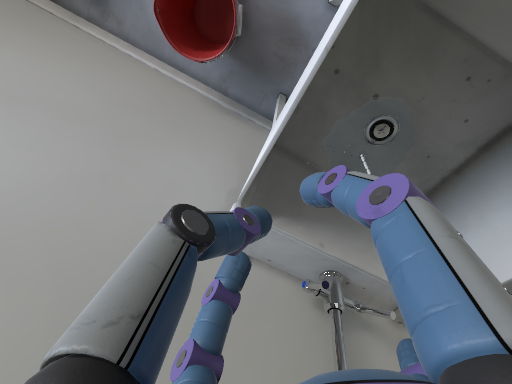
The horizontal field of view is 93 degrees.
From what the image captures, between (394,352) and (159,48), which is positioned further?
(159,48)

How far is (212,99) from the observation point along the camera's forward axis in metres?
1.137

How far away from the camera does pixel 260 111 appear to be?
1.234 m

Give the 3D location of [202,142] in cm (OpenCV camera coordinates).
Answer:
(-18.5, -17.1, 84.2)

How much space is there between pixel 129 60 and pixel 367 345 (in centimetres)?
131.1

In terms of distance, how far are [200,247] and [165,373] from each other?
0.372m

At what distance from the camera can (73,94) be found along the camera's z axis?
717 millimetres

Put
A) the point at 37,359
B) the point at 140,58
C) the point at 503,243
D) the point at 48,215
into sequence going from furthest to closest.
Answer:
the point at 140,58 → the point at 503,243 → the point at 48,215 → the point at 37,359

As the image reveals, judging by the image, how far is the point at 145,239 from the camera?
0.084 meters

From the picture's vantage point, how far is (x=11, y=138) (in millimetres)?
519

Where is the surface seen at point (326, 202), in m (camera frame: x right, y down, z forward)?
(0.039, 0.006, 0.136)

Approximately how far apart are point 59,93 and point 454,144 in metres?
1.101

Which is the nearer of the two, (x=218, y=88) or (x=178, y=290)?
(x=178, y=290)

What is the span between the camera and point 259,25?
3.373ft

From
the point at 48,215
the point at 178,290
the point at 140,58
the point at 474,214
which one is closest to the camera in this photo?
the point at 178,290

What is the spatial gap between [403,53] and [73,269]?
2.589ft

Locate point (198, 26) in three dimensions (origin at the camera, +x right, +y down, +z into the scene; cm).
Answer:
(-25.1, -72.1, 106.1)

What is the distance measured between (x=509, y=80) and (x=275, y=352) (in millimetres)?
777

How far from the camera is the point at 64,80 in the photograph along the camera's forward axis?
74.6cm

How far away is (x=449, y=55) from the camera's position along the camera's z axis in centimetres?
54.6

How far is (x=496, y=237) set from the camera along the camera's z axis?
1.756ft

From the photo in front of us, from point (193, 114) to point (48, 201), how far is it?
2.012 feet

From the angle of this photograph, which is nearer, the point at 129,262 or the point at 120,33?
the point at 129,262
